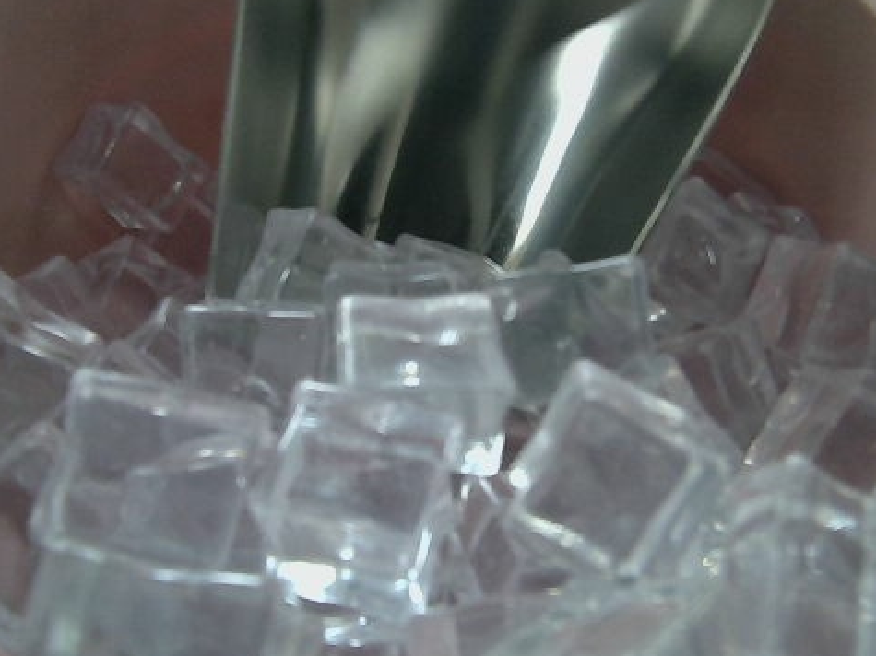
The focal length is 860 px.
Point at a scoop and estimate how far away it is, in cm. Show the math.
Pixel: (487, 65)
Opposite edges: (233, 70), (738, 70)
Apparent span = 738 − 233 = 505 px
Real span ≈ 9.6 cm
Distance = focal length × real span / apparent span = 860 × 9.6 / 505 = 16.3 cm
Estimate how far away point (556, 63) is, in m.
0.166
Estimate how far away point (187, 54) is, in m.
0.220
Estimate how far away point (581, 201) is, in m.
0.173
